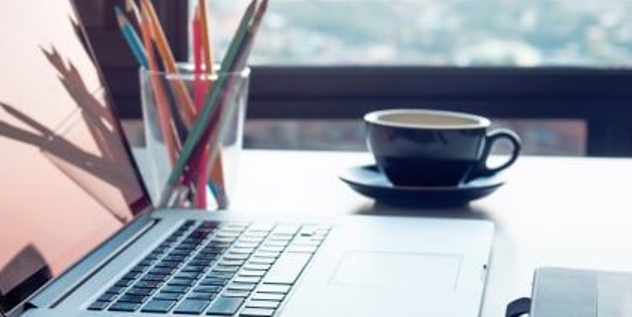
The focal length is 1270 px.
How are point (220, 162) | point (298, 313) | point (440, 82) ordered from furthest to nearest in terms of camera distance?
point (440, 82) → point (220, 162) → point (298, 313)

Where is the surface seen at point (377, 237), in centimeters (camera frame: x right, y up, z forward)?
(5, -6, 101)

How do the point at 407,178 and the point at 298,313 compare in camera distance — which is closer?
the point at 298,313

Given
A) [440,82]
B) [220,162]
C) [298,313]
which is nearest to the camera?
[298,313]

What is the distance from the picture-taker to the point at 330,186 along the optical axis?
1310mm

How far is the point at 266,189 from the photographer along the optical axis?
1285mm

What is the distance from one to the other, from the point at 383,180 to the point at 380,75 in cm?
79

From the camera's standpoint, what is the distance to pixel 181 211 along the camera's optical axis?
43.0 inches

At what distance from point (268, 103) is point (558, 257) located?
1.09 meters

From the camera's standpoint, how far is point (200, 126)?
1120 mm

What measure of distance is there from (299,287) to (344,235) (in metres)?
0.19

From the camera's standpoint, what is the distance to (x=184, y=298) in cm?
80

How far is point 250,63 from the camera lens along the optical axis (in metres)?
2.03

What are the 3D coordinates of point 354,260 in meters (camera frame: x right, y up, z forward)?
(0.03, -0.07, 0.92)

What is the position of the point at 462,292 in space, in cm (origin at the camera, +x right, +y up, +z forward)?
(10, -9, 82)

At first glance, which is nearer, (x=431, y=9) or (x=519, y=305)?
(x=519, y=305)

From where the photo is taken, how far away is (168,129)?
116 centimetres

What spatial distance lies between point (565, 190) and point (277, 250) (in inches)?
17.5

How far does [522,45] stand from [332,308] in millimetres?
1336

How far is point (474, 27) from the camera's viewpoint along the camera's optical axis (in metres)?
2.05

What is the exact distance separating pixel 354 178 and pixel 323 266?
0.36m

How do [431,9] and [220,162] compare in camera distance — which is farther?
[431,9]

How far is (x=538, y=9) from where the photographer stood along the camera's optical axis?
204 centimetres
